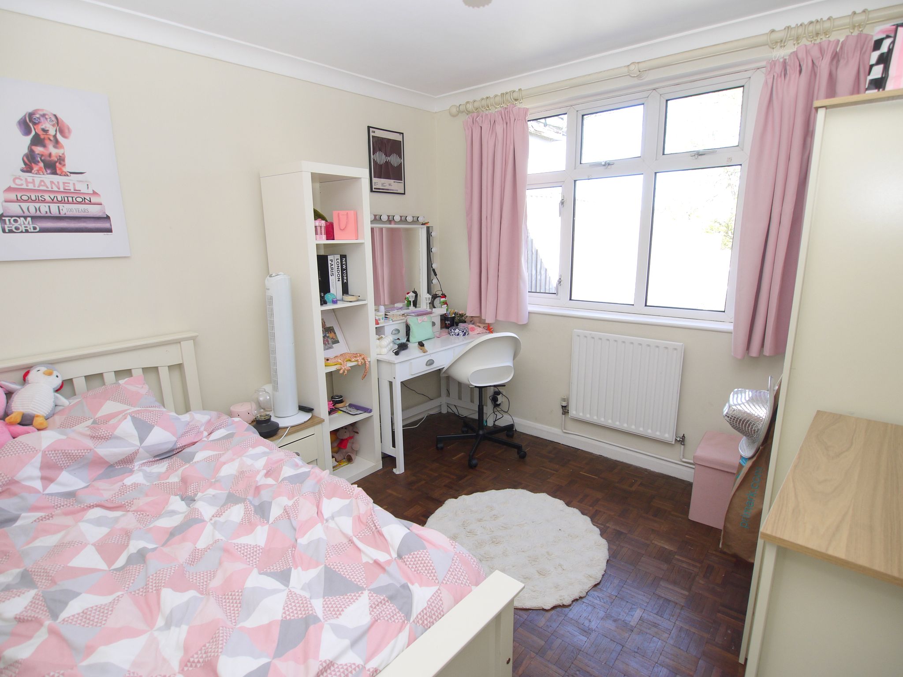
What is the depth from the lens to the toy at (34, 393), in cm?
182.8
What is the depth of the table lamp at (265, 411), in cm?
245.2
